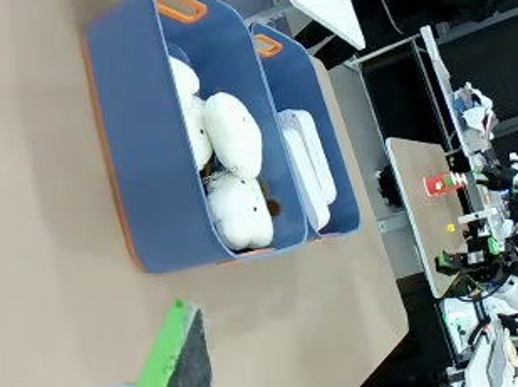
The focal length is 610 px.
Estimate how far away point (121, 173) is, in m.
0.514
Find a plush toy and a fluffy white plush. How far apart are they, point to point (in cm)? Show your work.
Plush toy: at (237, 205), depth ≈ 62.2 cm
Fluffy white plush: at (233, 129), depth ≈ 60.5 cm
Gap across the image ≈ 7.8 cm
Depth gap = 62.2 − 60.5 = 1.7 cm
Straight-line distance = √(gap across the image² + depth gap²) = √(7.8² + 1.7²) = 8.0 cm
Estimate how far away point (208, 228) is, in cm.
47.7
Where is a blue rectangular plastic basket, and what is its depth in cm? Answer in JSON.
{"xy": [161, 201], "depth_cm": 49.3}
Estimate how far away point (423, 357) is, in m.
2.325
